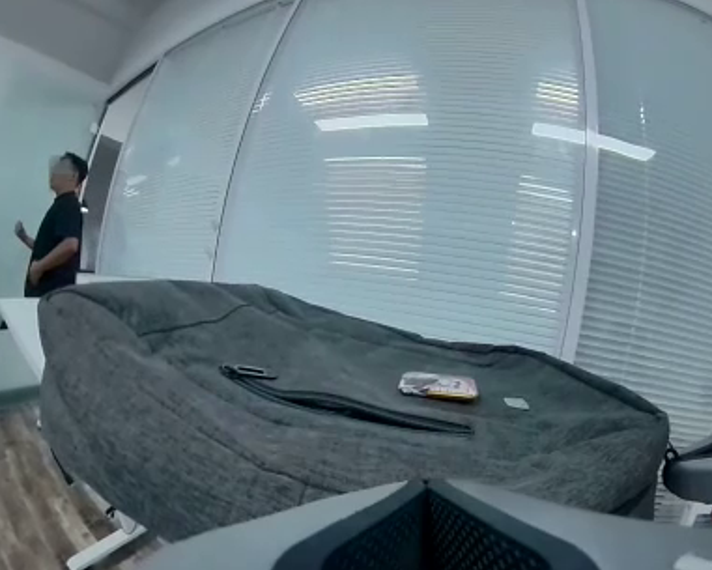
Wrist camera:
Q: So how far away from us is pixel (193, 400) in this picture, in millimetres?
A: I'd say 130 mm.
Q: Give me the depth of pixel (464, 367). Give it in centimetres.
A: Depth: 29.3 cm.
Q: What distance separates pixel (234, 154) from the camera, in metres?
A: 1.086 m, roughly.
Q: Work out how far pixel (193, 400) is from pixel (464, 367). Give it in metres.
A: Close to 0.265 m.
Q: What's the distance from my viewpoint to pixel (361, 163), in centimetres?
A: Roughly 85.5 cm from the viewpoint.
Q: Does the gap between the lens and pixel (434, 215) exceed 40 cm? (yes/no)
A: yes
